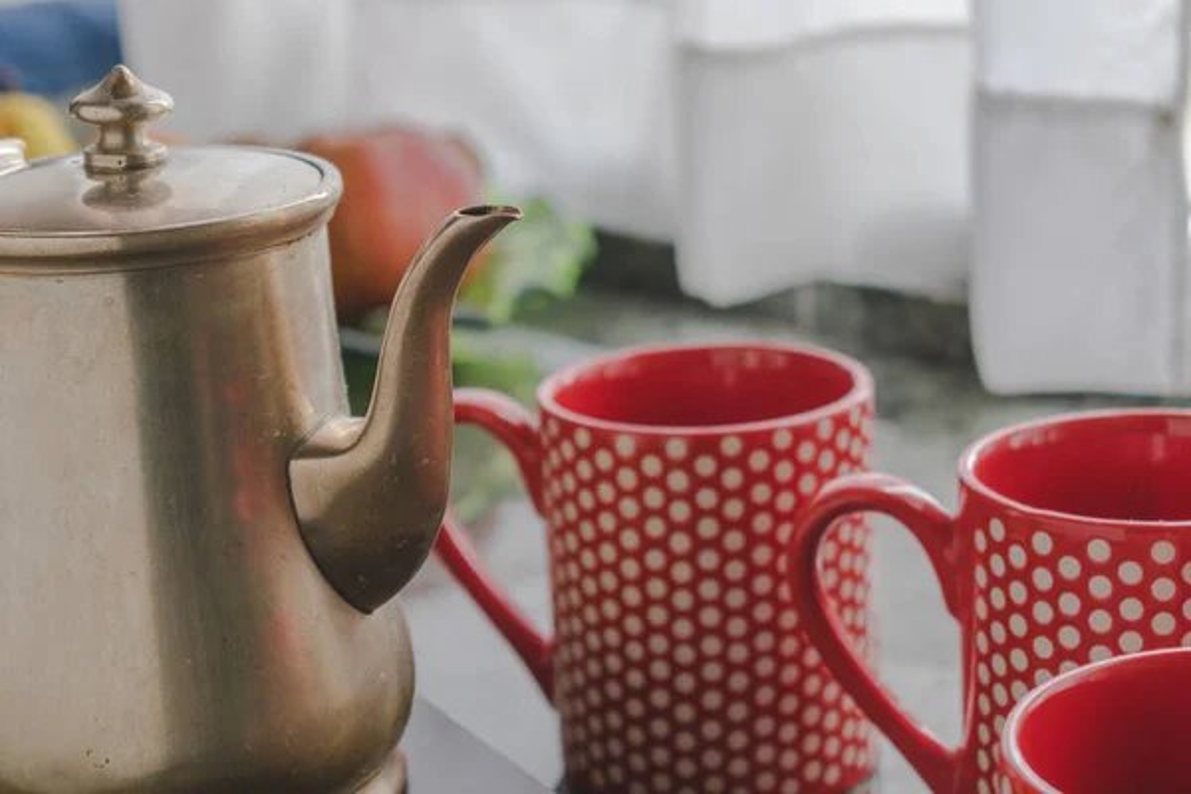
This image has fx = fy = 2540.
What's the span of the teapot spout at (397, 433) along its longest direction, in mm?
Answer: About 93 millimeters, I think.
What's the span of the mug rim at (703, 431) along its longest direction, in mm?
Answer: About 88 millimeters, I think.
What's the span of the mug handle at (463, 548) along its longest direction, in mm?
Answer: About 85 millimeters, I think.
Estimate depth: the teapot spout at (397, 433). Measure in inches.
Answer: Roughly 22.9 inches.
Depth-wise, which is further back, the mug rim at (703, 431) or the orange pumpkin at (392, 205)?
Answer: The orange pumpkin, it's more distant.
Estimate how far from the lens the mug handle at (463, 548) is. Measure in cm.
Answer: Roughly 70.2 centimeters.
